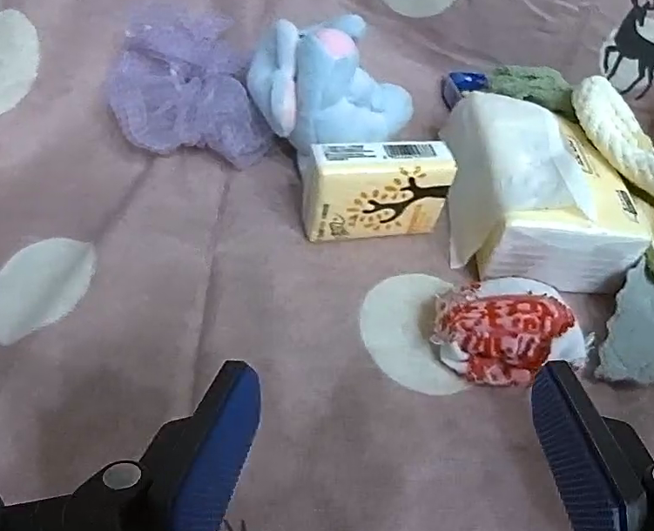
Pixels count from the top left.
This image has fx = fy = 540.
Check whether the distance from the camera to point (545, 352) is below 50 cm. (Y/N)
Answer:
Y.
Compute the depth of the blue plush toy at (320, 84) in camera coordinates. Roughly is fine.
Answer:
It's roughly 28 cm from the lens.
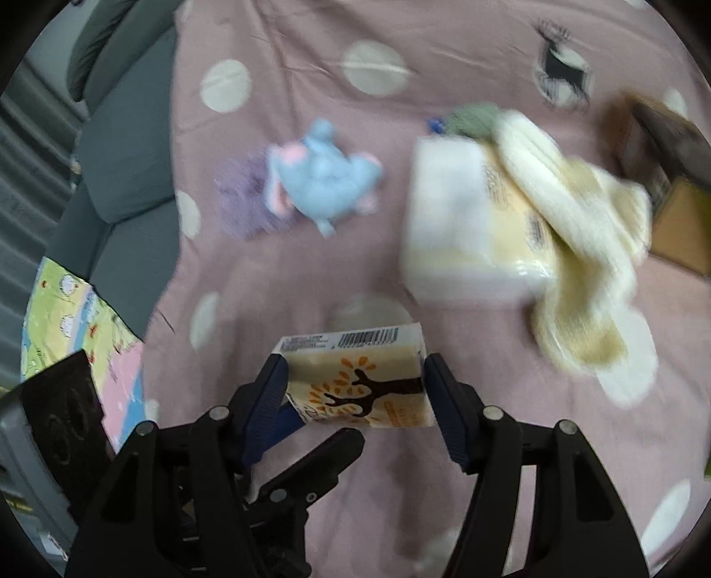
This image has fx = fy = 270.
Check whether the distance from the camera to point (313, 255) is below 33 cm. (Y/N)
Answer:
Y.
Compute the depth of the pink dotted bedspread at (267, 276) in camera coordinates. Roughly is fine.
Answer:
It's roughly 26 cm from the lens.
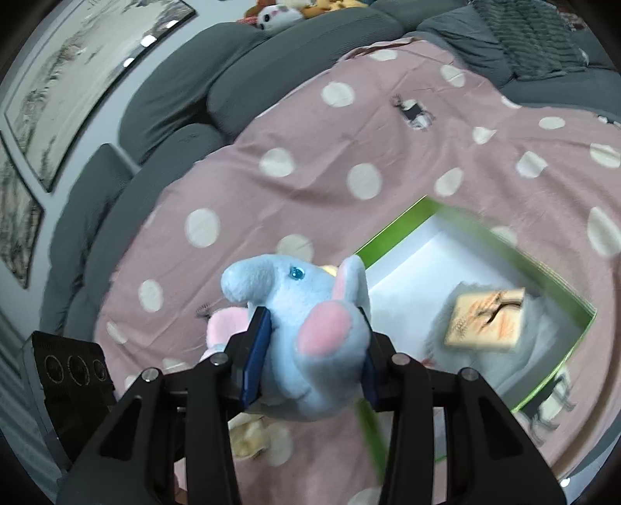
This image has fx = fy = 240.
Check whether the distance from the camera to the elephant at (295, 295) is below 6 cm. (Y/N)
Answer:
N.
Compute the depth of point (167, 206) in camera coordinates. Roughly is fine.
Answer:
It's roughly 42 cm from the lens.
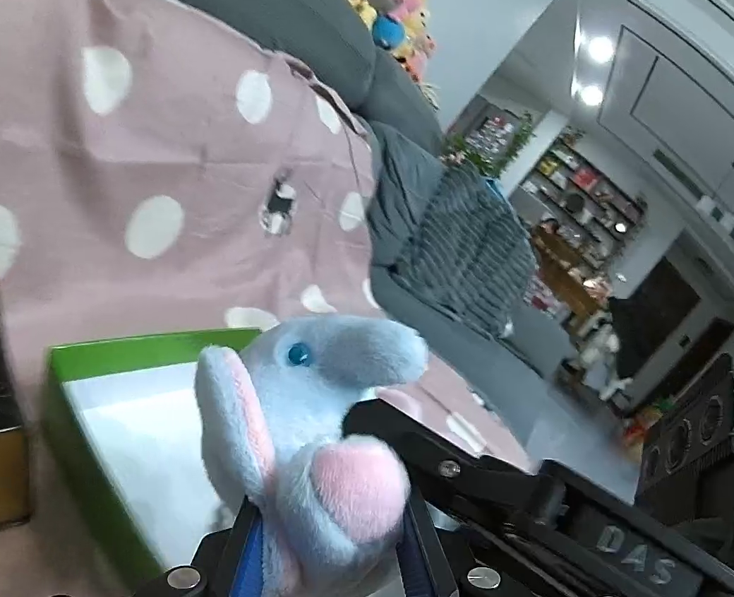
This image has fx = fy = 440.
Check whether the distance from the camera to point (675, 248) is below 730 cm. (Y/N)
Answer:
Y.
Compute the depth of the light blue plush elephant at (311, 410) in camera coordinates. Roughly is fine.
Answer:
It's roughly 13 cm from the lens.
